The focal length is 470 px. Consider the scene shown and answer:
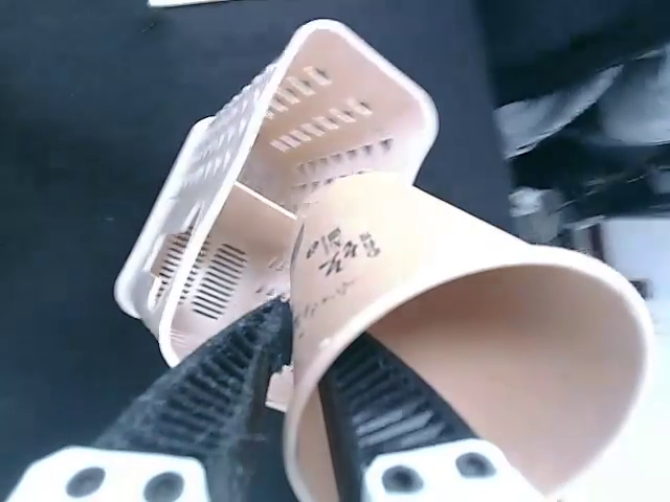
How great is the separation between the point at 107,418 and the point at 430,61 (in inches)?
15.02

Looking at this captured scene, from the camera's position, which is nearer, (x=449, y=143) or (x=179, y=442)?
(x=179, y=442)

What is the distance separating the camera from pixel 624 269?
59.49 inches

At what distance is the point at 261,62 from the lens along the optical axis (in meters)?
0.35

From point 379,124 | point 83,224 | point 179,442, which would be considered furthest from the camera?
point 83,224

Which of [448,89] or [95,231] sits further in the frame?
[448,89]

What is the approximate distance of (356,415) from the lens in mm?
92

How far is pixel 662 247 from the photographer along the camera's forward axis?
142.3 cm

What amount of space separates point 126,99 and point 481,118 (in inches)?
12.62

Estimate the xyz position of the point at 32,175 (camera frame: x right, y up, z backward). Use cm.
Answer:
(-17.2, 4.0, -27.7)

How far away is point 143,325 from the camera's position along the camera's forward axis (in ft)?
1.01

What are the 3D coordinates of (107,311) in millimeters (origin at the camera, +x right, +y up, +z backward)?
(-138, -42, -297)

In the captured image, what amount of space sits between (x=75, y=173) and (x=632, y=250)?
5.351 ft

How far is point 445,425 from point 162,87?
0.29 meters

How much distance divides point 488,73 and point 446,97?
0.06 meters

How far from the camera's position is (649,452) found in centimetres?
81.7

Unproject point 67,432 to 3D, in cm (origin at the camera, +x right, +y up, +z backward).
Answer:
(-15.8, -11.4, -28.8)

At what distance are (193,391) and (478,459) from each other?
5.5 cm

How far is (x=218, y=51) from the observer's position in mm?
332

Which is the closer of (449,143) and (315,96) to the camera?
(315,96)

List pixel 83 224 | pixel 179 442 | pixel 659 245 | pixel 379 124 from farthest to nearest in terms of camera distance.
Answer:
pixel 659 245, pixel 83 224, pixel 379 124, pixel 179 442

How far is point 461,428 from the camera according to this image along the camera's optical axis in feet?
0.29

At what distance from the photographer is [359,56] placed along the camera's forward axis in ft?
0.70
